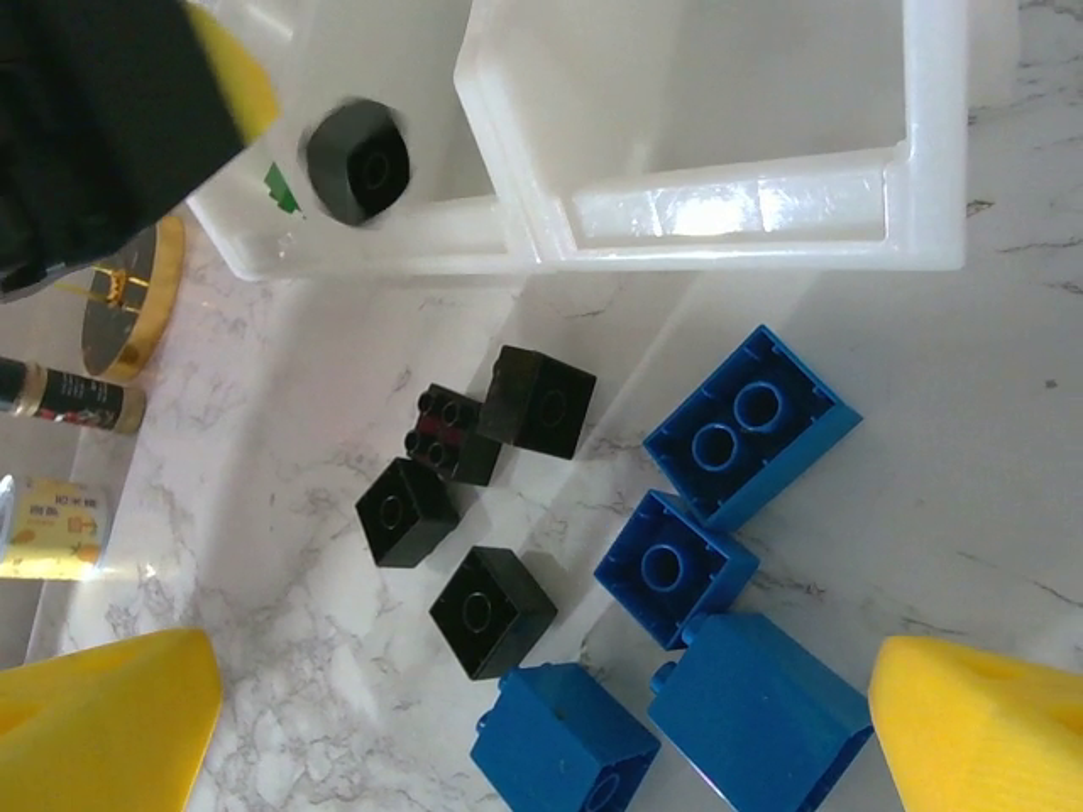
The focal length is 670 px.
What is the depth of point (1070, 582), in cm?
14.4
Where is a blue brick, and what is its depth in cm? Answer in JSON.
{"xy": [762, 718], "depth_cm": 14.9}
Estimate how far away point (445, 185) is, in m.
0.317
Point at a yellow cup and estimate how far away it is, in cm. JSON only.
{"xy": [54, 523], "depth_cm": 48.2}
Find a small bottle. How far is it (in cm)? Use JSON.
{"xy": [43, 393], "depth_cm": 46.5}
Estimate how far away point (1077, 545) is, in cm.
14.5
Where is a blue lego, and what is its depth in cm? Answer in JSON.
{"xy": [762, 418], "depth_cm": 18.1}
